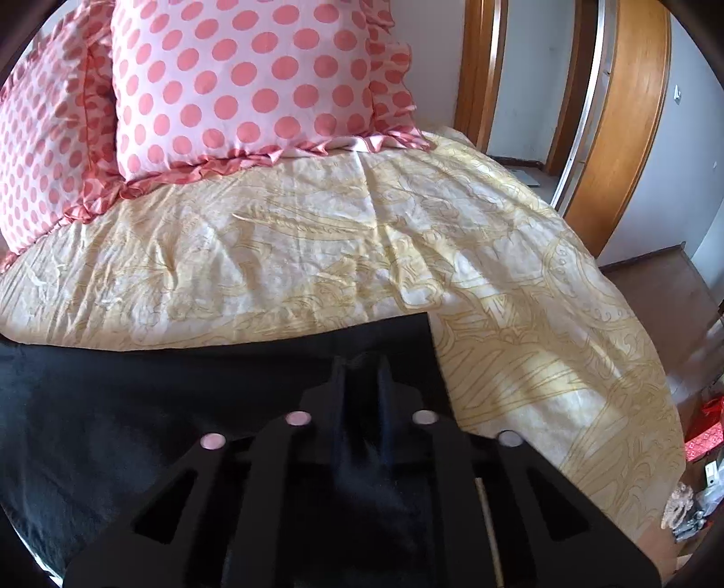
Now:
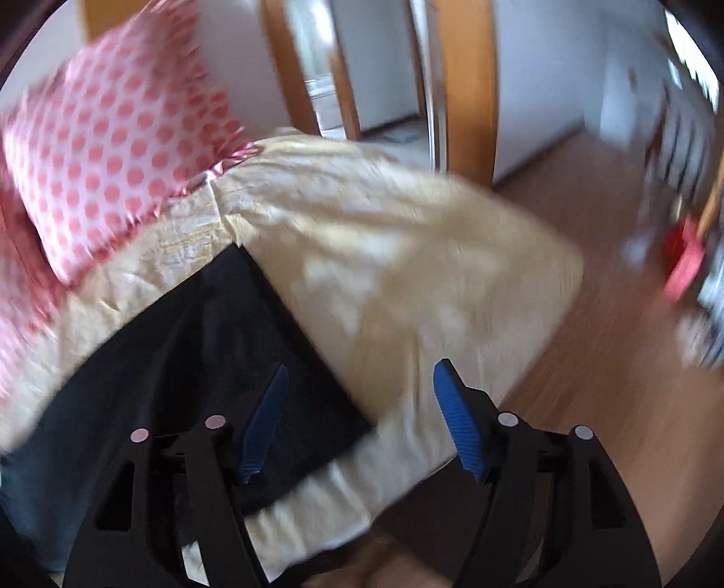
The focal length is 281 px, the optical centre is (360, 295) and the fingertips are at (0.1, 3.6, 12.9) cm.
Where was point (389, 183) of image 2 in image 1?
[594, 303]
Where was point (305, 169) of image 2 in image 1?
[497, 213]
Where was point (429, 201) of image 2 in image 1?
[630, 361]
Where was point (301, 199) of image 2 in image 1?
[497, 263]
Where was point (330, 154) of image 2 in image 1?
[527, 208]
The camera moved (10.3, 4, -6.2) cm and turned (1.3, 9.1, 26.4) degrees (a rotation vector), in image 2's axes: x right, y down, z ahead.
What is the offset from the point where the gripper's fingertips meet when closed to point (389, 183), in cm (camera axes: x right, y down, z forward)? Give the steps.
Same point in image 1: (594, 303)
Lens distortion: too large to triangulate
Depth by eye ~ 23.1 cm
Right of the camera ~ 2.5 cm
Down from the camera ~ -9.8 cm
From the fingertips = (right, down, depth) - fingertips = (2.5, -9.8, 23.1) - (0.1, 3.6, 12.9) = (2.4, -13.4, 10.2) cm
Would the fingertips close on that exact spot? no
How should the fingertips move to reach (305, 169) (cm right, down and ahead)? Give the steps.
Same point in image 1: (497, 213)
Lens distortion: too large to triangulate
Depth by eye ~ 28.4 cm
Right of the camera ~ -6.1 cm
Down from the camera ~ -13.9 cm
From the fingertips = (right, down, depth) - fingertips = (-6.1, -13.9, 28.4) - (0.1, 3.6, 12.9) = (-6.2, -17.5, 15.5) cm
Would the fingertips close on that exact spot? no
